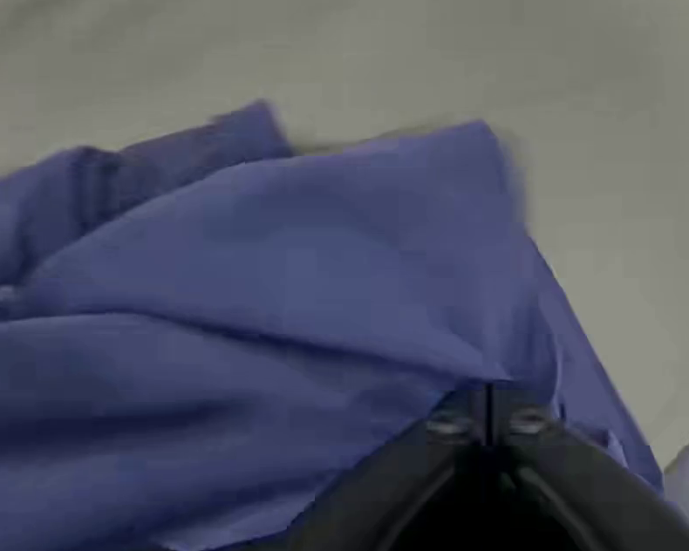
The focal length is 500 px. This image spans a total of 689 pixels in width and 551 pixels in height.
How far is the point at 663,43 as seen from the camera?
0.624 feet

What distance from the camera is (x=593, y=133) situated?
0.564 ft

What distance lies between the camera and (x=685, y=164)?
0.179 meters

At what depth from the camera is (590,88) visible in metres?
0.175

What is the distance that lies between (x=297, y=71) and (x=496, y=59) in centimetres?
7.6

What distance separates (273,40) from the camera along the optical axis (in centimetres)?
15.3

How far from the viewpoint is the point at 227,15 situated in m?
0.151

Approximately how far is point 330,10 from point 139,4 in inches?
2.75

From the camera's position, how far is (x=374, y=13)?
160 mm

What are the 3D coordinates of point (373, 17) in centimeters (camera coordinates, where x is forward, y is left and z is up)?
(16.0, -0.7, 9.0)

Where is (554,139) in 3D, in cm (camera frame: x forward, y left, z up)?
(16.8, -7.7, 5.0)

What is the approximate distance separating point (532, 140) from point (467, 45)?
1.72 inches

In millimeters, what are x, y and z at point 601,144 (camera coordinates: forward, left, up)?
(172, -100, 50)

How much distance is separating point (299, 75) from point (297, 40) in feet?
0.040

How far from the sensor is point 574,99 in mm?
172

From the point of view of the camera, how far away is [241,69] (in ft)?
0.510
